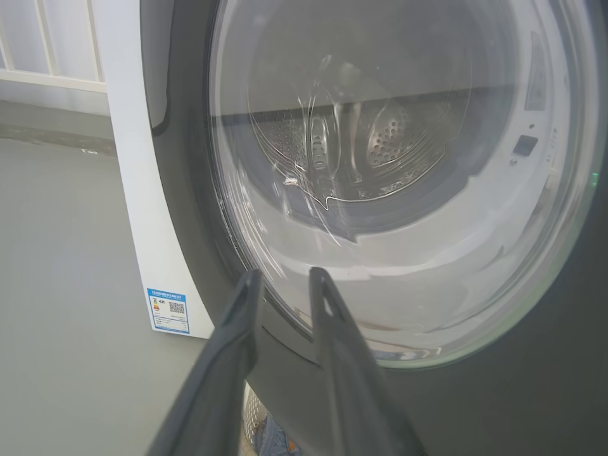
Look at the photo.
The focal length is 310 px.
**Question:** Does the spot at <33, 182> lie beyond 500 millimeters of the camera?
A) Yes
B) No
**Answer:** A

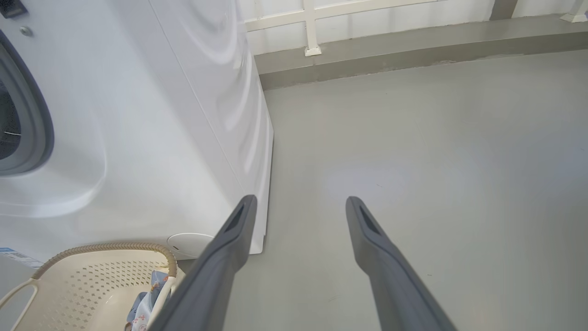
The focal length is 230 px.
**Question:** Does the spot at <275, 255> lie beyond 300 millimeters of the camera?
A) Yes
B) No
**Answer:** A

